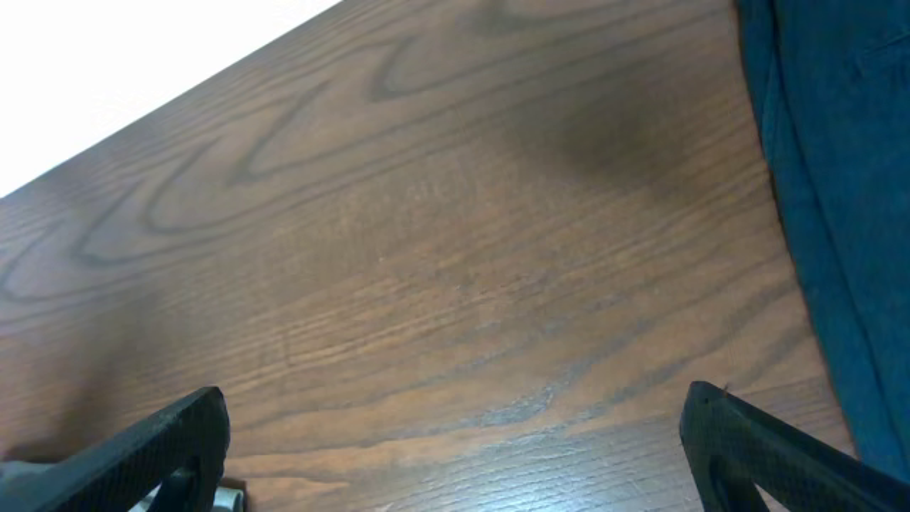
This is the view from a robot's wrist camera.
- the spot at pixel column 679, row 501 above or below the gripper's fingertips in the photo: below
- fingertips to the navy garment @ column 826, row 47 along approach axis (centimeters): 19
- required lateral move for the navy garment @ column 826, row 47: right
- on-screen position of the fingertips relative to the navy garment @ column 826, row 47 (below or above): below
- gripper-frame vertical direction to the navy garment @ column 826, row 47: up
